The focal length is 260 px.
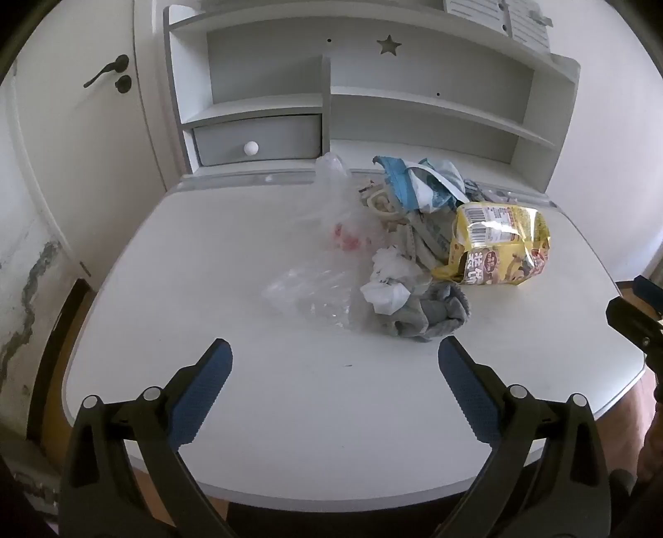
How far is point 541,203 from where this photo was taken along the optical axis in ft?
1.239

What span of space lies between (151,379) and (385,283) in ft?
0.672

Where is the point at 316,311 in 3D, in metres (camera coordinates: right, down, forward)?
(-0.013, 0.036, 0.211)

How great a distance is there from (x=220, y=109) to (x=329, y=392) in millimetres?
472

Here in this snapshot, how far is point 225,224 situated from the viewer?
289 millimetres

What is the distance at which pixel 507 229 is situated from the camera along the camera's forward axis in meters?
0.162

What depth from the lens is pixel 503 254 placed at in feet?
0.550

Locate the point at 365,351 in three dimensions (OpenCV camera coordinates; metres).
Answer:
(0.025, 0.064, 0.186)

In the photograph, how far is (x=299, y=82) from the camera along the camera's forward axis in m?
0.405

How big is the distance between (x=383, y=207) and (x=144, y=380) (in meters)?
0.300

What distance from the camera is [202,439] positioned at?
131 millimetres

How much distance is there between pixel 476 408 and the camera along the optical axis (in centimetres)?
6.7

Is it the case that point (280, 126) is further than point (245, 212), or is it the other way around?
point (280, 126)

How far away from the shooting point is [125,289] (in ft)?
0.705

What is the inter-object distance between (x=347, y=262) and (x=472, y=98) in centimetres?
49.6

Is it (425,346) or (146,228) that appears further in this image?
(146,228)

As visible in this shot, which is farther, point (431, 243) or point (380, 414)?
point (431, 243)
